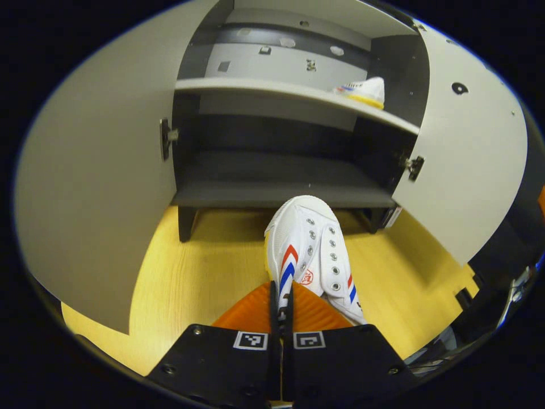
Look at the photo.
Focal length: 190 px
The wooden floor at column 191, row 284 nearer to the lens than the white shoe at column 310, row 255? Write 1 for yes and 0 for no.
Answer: 0
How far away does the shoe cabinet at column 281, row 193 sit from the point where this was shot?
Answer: The z-distance from the camera to the shoe cabinet at column 281, row 193 is 315 mm.
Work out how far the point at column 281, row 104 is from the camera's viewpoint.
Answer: The point at column 281, row 104 is at a depth of 425 mm.
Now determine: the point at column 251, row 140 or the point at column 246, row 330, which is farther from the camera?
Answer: When the point at column 251, row 140 and the point at column 246, row 330 are compared by camera distance, the farther is the point at column 251, row 140.
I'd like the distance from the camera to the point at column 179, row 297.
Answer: The point at column 179, row 297 appears at a camera distance of 235 mm.
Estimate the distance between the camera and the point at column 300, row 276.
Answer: The range from the camera to the point at column 300, row 276 is 146 mm.
